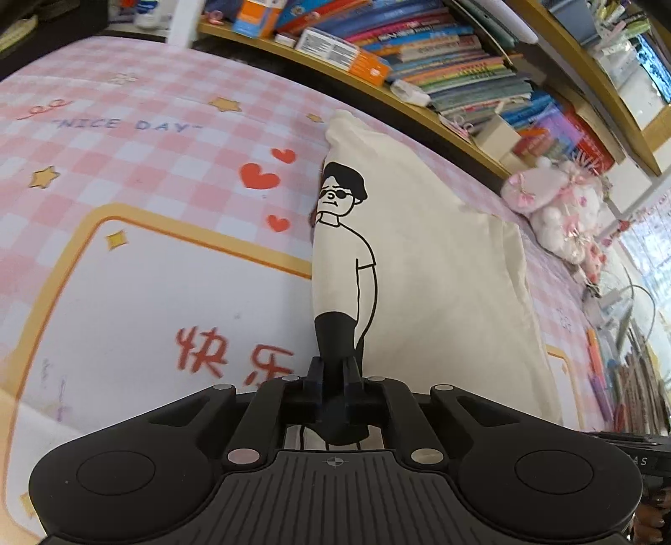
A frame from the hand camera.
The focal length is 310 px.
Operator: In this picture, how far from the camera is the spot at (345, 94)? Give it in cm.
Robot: 43 centimetres
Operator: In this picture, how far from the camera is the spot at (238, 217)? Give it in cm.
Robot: 20 centimetres
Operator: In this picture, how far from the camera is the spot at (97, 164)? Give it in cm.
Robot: 17 centimetres
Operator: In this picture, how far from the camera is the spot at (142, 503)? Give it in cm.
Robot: 4 centimetres
